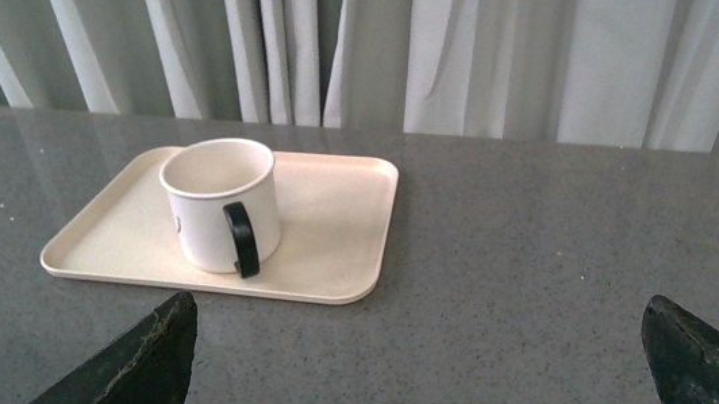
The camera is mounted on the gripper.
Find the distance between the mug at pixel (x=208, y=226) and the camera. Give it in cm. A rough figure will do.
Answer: 43 centimetres.
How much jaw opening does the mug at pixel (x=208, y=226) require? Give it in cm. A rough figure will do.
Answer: 8 centimetres.
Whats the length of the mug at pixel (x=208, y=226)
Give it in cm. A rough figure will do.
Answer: 12 centimetres.
